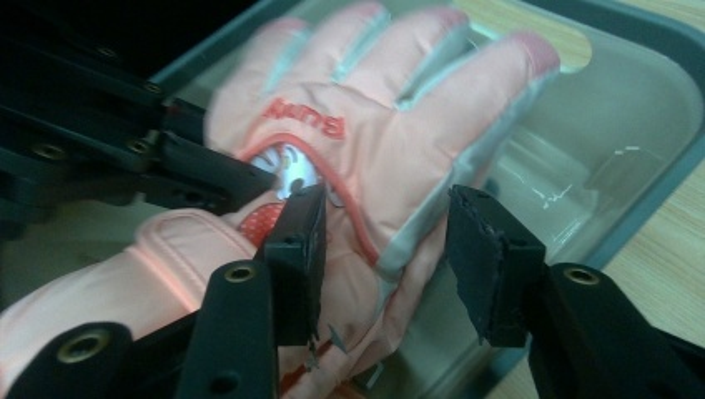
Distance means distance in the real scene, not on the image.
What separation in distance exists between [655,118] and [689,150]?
0.164ft

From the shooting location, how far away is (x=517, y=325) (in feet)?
0.250

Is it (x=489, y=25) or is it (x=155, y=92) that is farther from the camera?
(x=489, y=25)

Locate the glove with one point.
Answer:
(391, 142)

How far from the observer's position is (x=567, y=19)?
15.5cm

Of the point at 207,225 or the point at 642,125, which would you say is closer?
the point at 207,225

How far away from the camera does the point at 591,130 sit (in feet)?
0.606

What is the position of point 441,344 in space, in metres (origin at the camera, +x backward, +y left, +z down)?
(-0.175, -0.044, 0.071)

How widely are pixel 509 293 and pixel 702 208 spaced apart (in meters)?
0.186

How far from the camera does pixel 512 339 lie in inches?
3.05

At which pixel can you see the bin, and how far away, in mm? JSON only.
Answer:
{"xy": [631, 107], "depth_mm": 159}

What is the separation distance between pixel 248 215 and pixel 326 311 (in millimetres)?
37

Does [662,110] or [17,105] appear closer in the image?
[17,105]

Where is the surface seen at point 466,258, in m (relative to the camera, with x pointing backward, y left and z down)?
(-0.088, -0.028, 0.014)

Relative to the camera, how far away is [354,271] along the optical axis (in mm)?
105

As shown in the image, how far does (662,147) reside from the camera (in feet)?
0.473

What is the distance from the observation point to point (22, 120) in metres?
0.084

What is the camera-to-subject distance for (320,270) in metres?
0.085

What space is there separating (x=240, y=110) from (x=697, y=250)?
0.729 feet
